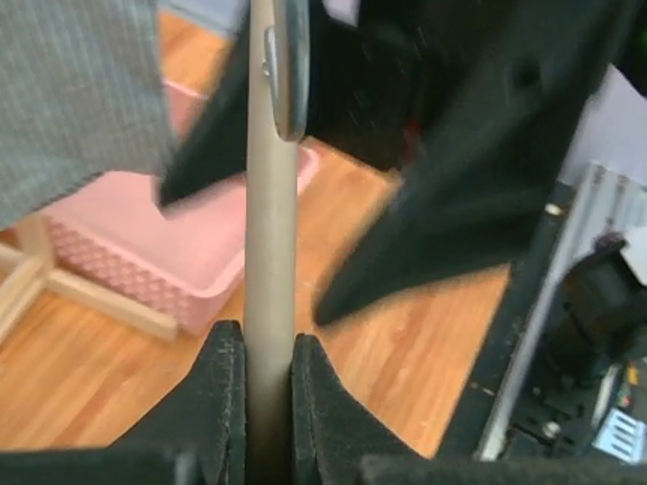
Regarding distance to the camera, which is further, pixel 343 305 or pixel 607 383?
pixel 607 383

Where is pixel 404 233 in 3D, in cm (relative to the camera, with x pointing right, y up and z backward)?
(2.1, 0.2, -17.5)

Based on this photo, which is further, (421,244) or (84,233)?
(84,233)

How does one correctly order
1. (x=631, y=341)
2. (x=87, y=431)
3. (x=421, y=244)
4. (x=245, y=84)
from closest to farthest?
(x=421, y=244) → (x=245, y=84) → (x=87, y=431) → (x=631, y=341)

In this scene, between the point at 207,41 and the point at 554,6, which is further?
the point at 207,41

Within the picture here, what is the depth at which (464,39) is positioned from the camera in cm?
20.2

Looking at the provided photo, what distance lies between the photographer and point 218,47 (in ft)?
2.80

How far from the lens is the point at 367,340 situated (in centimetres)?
61.6

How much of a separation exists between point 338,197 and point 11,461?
0.70 meters

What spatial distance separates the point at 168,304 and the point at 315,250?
0.18 meters

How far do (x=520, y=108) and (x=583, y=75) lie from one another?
2.1 centimetres

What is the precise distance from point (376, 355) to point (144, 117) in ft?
1.13

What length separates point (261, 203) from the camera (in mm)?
125

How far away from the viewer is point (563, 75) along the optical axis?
17.6 centimetres

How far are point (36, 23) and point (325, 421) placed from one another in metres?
0.28

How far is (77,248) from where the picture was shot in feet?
1.79

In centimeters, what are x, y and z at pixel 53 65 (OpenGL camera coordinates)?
(-13.4, 8.8, -31.4)

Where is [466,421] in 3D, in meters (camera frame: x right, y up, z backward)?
(0.128, -0.163, -0.594)

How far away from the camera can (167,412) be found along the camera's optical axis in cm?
9.3

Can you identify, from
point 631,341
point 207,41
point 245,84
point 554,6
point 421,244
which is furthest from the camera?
point 207,41

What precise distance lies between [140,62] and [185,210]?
14.15 inches

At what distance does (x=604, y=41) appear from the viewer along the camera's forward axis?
17.0 cm

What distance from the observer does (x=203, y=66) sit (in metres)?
0.82
